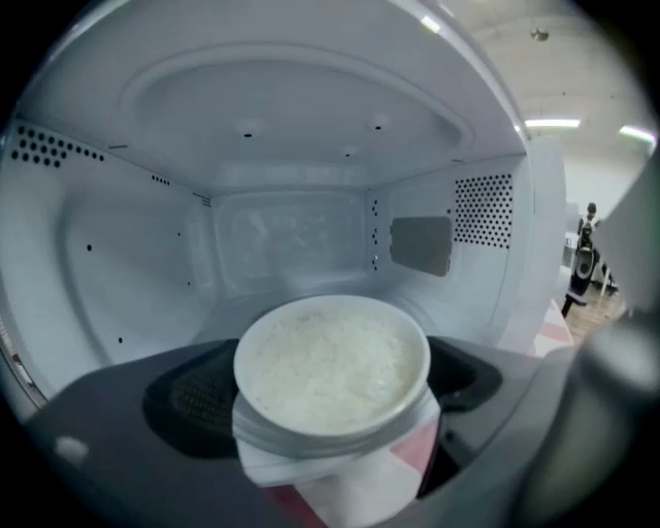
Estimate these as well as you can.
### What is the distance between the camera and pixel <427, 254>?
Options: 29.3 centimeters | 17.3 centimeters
17.3 centimeters

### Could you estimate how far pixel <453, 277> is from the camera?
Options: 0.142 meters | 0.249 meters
0.142 meters

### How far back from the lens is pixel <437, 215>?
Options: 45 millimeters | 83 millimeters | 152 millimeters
152 millimeters

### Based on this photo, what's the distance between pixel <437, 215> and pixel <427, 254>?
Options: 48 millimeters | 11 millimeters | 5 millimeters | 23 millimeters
48 millimeters

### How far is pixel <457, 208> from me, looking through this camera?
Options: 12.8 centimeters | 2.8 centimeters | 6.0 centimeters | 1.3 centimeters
12.8 centimeters

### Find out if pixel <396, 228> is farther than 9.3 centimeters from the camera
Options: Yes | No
Yes

